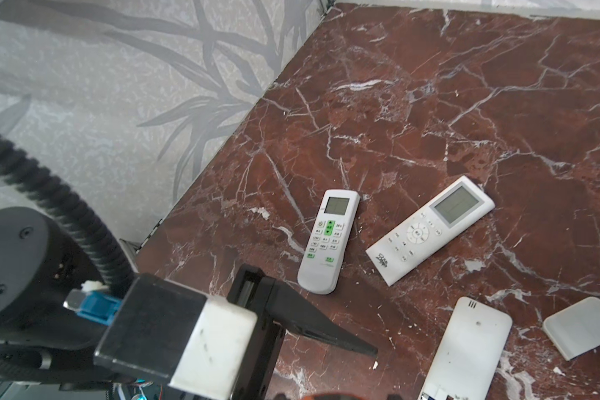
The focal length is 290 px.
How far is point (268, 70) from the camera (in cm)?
70.7
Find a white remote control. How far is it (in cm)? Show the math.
Location: (458, 206)
Opposite edges: (376, 268), (481, 189)
Apparent size = √((481 − 376)² + (268 − 189)²) = 131 px
True size ≈ 15.5 cm
Distance from the camera = focal length × true size / apparent size = 290 × 15.5 / 131 = 34.3 cm
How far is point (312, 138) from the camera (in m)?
0.522
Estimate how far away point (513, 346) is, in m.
0.290
